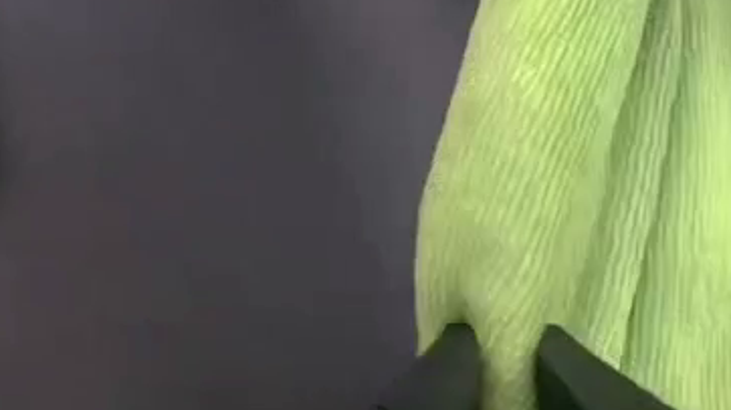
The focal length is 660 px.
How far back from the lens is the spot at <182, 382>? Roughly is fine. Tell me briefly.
The distance between the lens and the spot at <182, 382> is 14 cm.
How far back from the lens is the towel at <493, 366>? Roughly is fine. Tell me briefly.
The distance between the lens and the towel at <493, 366> is 10 cm.
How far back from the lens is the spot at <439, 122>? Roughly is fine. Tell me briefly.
The distance between the lens and the spot at <439, 122> is 15 cm.
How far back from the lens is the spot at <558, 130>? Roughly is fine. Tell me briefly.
The distance between the lens and the spot at <558, 130> is 11 cm.
